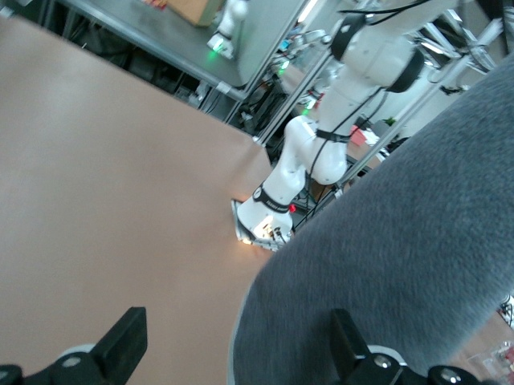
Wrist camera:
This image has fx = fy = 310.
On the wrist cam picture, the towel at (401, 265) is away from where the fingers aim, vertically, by 1.2 inches up.
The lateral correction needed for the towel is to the right.
